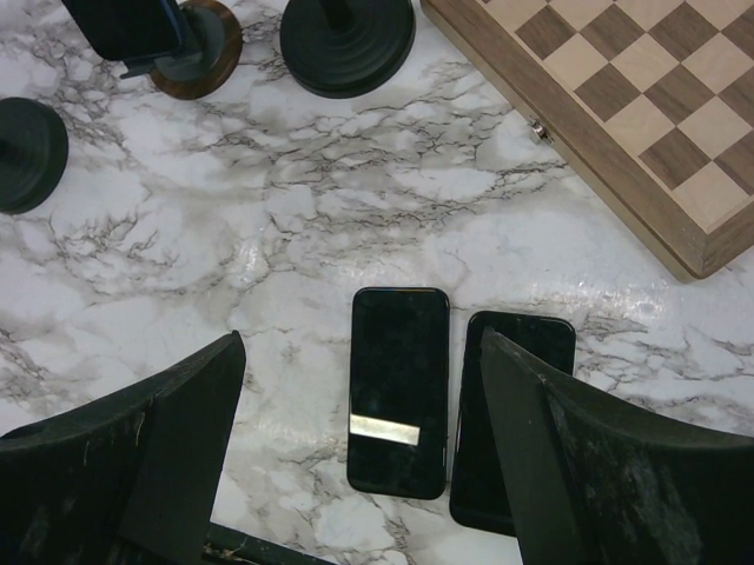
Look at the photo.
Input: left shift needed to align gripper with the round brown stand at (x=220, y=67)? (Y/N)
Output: Y
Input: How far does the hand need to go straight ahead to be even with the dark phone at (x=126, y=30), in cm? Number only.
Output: 27.6
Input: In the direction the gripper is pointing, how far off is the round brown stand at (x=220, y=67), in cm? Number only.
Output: 31.9
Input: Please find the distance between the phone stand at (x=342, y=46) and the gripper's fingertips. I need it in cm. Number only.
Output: 29.7
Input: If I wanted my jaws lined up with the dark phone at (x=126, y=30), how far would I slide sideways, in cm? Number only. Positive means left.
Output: 17.6
